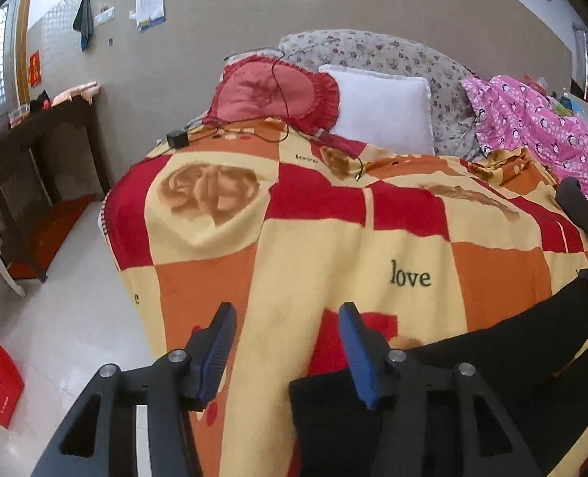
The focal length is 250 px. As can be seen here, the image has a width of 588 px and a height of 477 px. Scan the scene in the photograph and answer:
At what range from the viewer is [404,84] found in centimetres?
67.3

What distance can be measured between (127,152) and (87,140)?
331 millimetres

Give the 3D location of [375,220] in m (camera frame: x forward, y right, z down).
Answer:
(0.271, 0.093, -0.021)

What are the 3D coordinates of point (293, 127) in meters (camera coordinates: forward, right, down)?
(0.669, 0.000, -0.324)

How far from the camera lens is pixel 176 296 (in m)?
0.353

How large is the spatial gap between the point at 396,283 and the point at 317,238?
9.3 centimetres

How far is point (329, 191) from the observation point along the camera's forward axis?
0.966 ft

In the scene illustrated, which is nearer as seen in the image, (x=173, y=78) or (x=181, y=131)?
(x=181, y=131)

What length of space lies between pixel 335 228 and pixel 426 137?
67.9 centimetres

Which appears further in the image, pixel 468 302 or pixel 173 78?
pixel 173 78

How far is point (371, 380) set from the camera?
0.218ft

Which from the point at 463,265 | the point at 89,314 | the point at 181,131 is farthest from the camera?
the point at 89,314

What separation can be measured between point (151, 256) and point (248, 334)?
0.896ft

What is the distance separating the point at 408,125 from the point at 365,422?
80.4 cm

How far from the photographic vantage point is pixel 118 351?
2.104ft

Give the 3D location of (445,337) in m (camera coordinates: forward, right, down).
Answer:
(0.195, 0.149, 0.095)

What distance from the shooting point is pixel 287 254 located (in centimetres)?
24.4

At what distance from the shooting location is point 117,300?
803 millimetres

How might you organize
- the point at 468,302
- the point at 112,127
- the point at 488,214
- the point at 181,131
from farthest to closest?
1. the point at 112,127
2. the point at 181,131
3. the point at 488,214
4. the point at 468,302

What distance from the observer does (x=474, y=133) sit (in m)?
0.752

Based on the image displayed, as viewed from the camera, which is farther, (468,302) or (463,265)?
(463,265)

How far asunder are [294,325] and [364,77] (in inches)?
32.20

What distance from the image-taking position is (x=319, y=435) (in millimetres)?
130
